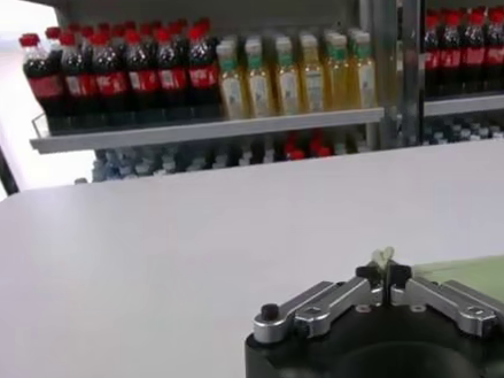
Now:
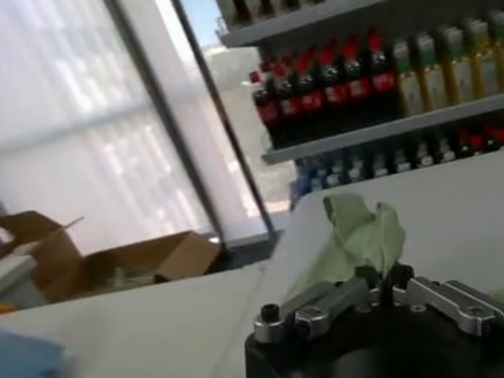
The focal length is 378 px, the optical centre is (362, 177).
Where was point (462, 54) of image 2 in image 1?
[290, 65]
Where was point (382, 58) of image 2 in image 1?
[202, 51]
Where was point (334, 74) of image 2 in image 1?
[142, 58]
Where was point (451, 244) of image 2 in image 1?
[163, 263]
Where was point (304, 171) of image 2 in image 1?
[101, 168]
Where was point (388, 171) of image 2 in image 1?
hidden
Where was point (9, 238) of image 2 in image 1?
out of view
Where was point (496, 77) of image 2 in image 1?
[323, 94]
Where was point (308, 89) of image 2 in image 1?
[105, 69]
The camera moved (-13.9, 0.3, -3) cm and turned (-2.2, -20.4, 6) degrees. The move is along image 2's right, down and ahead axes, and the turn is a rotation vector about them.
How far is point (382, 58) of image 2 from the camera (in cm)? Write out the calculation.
Same point in image 1: (202, 51)
Lens distortion: small
Corrected for the turn = (202, 51) rotated by (2.2, 20.4, -6) degrees = (332, 55)
Shift in x = 332 - 382 = -50 px
Pixels from centre = 332 - 362 = -30 px
Depth = (focal length · move right - pixels from centre · move ahead) / shift = (378 · (-13.9) - (-30) · (-3)) / (-50) = (-5254.2 - 90) / (-50) = -5344.2 / (-50) = 106.9 cm
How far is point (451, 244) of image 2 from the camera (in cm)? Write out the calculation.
Same point in image 1: (163, 263)
Lens distortion: small
Corrected for the turn = (163, 263) rotated by (2.2, 20.4, -6) degrees = (322, 251)
Shift in x = 322 - 451 = -129 px
Pixels from centre = 322 - 362 = -40 px
Depth = (focal length · move right - pixels from centre · move ahead) / shift = (378 · (-13.9) - (-40) · (-3)) / (-129) = (-5254.2 - 120) / (-129) = -5374.2 / (-129) = 41.7 cm
